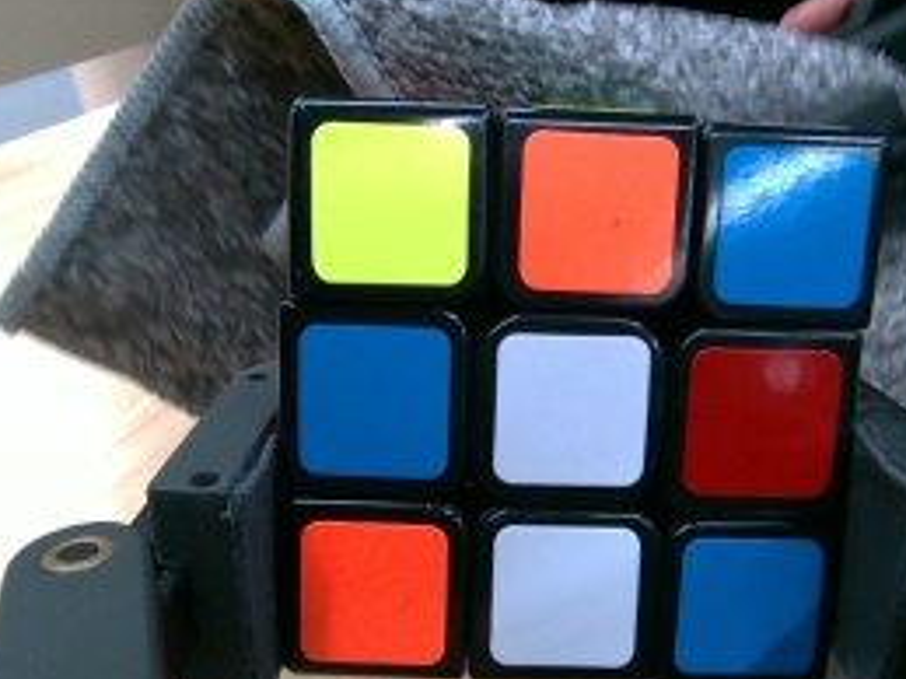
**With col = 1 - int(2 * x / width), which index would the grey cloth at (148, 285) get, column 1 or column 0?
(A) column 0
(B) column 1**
(B)

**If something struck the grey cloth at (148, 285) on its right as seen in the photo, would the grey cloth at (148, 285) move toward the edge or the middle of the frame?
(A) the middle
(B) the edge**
(B)

